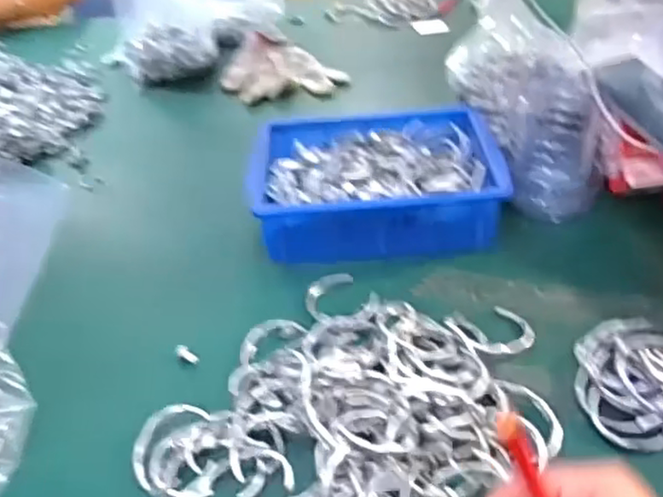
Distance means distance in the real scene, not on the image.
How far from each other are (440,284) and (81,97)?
2.021 feet

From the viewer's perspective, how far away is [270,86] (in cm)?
90.9

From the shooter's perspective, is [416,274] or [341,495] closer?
[341,495]

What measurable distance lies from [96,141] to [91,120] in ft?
0.15

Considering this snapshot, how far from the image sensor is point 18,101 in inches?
35.65

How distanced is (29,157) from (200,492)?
1.804 feet

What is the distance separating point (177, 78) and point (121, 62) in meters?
0.13

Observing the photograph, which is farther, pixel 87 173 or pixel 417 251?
pixel 87 173

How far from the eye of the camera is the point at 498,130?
0.71 meters

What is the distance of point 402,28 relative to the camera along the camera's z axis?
109.0 centimetres

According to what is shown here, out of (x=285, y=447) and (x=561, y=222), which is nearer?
(x=285, y=447)

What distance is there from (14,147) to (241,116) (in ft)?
0.93

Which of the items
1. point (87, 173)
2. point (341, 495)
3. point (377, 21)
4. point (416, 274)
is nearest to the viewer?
point (341, 495)

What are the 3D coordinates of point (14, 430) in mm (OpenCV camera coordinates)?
(-234, 135, 500)

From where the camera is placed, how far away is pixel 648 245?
2.028 ft

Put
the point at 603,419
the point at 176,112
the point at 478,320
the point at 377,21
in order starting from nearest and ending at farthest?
the point at 603,419, the point at 478,320, the point at 176,112, the point at 377,21

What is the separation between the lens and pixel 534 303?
56.9cm

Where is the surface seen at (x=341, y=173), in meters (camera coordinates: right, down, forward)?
(0.010, -0.070, 0.606)

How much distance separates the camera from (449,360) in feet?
1.66

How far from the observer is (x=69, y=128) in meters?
0.87

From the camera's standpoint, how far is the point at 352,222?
1.966ft

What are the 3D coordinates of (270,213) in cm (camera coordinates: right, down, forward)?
(-5.6, -3.2, 59.9)

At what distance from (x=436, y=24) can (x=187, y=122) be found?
462mm
